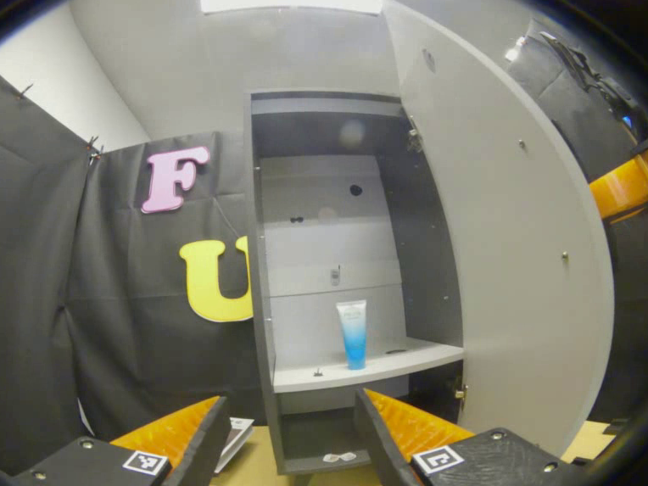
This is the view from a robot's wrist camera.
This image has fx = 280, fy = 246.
Work out how far the point at 328,342 is from the camera's viewpoint. Use millimeters. Just the number. -> 678
From where the camera stands, is the point at 323,208 or the point at 199,126 closer? -> point at 323,208
Say the depth of the point at 164,342. Use millimeters. Just the number. -> 742
What depth does the camera see the point at 321,239 at? Use millimeters. Just the number. -> 767
